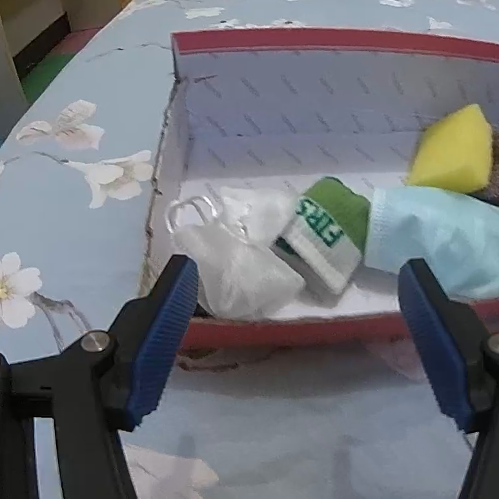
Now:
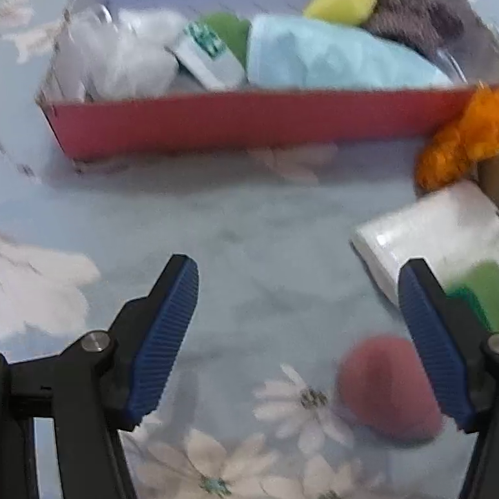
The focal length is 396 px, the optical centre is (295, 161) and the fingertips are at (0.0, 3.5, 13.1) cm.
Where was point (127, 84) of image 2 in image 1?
[247, 305]
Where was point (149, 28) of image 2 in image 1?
[260, 221]
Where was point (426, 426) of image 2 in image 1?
out of view
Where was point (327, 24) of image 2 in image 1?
[445, 194]
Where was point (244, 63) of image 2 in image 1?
[362, 249]
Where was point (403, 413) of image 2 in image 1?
out of view
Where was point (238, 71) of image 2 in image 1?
[355, 257]
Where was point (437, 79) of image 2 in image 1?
out of view
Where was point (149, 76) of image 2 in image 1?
[271, 297]
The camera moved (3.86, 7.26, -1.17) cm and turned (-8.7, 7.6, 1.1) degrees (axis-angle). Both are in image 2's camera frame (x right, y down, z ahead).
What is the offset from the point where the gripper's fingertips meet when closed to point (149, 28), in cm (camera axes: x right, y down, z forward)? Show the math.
Same point in image 1: (260, 221)
Lens distortion: too large to triangulate
Depth by eye ≈ 19.9 cm
Right of the camera ≈ -8.0 cm
Down from the camera ≈ -7.3 cm
Offset = (right, down, depth) − fingertips = (-8.0, -7.3, 19.9) − (0.0, 3.5, 13.1) = (-8.0, -10.8, 6.8) cm
Is that point where the fingertips would close? no
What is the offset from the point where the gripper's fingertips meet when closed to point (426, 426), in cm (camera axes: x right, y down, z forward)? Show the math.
Same point in image 1: out of view, so can't triangulate
Depth by eye ≈ 12.0 cm
Right of the camera ≈ 5.0 cm
Down from the camera ≈ 10.1 cm
Offset = (right, down, depth) − fingertips = (5.0, 10.1, 12.0) − (0.0, 3.5, 13.1) = (5.0, 6.6, -1.1) cm
Is that point where the fingertips would close? no
